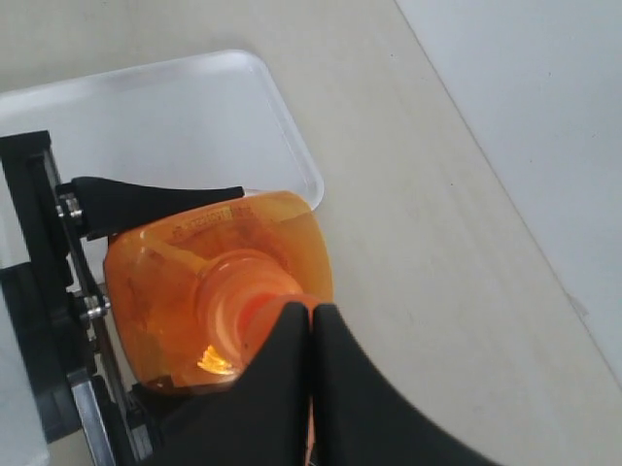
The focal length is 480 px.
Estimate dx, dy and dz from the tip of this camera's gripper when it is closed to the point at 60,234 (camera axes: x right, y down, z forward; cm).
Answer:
(-8.3, -2.4, 4.2)

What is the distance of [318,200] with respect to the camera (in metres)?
0.399

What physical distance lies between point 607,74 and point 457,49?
0.155 meters

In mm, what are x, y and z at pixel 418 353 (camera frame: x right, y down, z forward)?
(82, 108, 364)

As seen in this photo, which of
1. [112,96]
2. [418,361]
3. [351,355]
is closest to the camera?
[351,355]

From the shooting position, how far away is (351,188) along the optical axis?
0.414m

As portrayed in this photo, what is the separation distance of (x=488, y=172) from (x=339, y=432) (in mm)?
418

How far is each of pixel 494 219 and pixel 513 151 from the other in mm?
83

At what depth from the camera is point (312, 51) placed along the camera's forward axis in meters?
0.465

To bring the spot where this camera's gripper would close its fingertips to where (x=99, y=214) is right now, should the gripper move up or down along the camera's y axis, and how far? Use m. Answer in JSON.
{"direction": "up", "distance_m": 0.031}

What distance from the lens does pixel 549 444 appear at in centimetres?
35.3

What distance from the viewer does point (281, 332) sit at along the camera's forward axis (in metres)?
0.100

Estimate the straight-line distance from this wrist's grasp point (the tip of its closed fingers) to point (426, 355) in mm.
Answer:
271

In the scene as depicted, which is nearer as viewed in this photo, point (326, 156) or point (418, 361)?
point (418, 361)

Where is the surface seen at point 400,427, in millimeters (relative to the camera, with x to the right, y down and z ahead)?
(13, 30, 68)

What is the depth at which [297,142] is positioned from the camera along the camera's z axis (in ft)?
1.369

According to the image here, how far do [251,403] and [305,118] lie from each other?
1.236 feet

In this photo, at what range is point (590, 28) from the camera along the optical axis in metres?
0.386

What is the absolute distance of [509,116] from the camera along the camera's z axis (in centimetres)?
46.9

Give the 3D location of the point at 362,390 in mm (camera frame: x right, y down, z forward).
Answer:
(9, 29, 79)

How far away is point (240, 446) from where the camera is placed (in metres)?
0.062

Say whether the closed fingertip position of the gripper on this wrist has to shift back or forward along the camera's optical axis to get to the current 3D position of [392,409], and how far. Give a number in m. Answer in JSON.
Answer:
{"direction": "back", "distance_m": 0.046}

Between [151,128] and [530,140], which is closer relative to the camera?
[151,128]

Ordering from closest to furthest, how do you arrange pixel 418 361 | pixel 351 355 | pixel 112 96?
pixel 351 355 → pixel 418 361 → pixel 112 96

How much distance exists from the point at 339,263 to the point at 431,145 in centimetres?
15.1

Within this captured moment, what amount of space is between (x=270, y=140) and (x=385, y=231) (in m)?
0.127

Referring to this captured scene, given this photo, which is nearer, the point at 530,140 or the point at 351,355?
the point at 351,355
